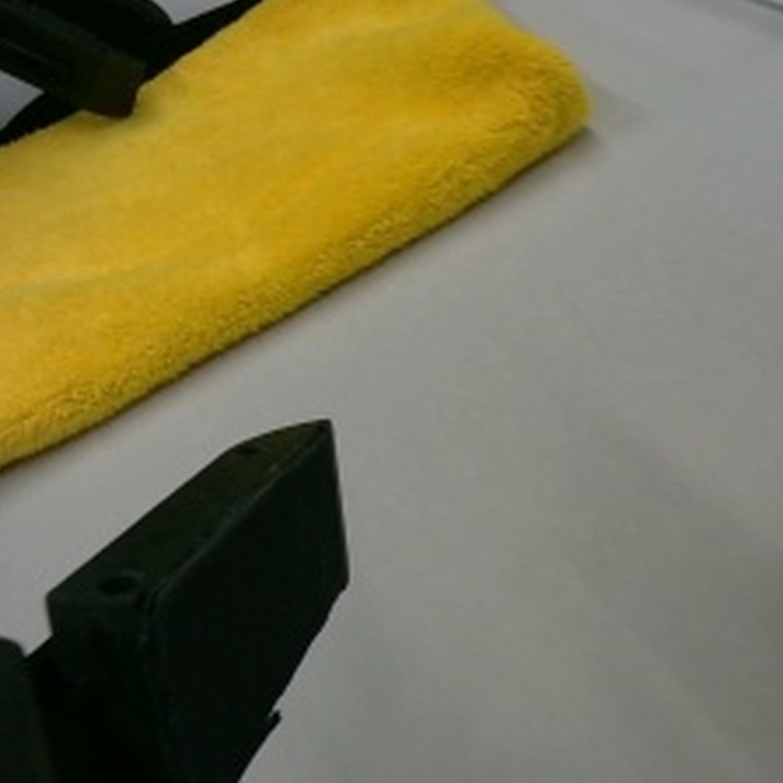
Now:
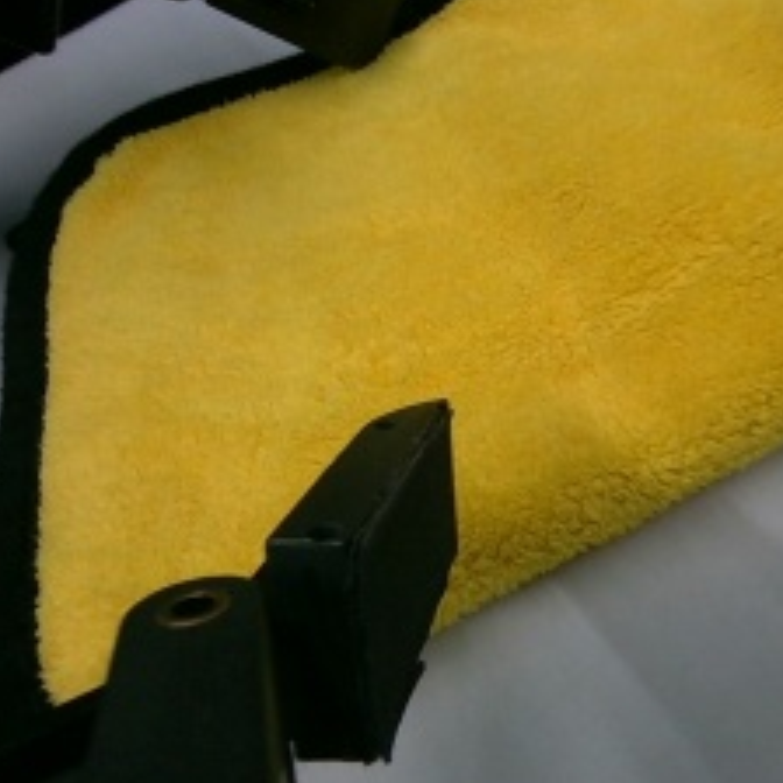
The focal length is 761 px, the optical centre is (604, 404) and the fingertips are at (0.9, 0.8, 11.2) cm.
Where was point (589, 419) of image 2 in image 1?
[241, 273]
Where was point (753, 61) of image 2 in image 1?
[357, 70]
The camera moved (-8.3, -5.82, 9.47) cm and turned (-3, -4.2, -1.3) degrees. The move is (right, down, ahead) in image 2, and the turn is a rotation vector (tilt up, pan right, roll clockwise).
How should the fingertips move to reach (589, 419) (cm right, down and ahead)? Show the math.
Same point in image 1: (241, 273)
Lens distortion: small
Corrected for the turn = (241, 273) rotated by (3, 4.2, 1.3) degrees = (307, 229)
Disparity in x = 307 - 589 = -282 px
Pixels from centre = 307 - 604 = -297 px
Depth = (focal length * move right - pixels from centre * move ahead) / disparity = (761 * (-8.3) - (-297) * 9.47) / (-282) = (-6316.3 - (-2812.59)) / (-282) = -3503.71 / (-282) = 12.4 cm
Right of the camera = (x - centre x) * depth / focal length = (589 - 604) * 12.4 / 761 = -0.2 cm
Down from the camera = (y - centre y) * depth / focal length = (419 - 404) * 12.4 / 761 = 0.2 cm
From the fingertips = (right, down, depth) - fingertips = (-0.2, 0.2, 12.4) - (0.9, 0.8, 11.2) = (-1.1, -0.6, 1.2) cm
Would closing now pinch that exact spot? maybe
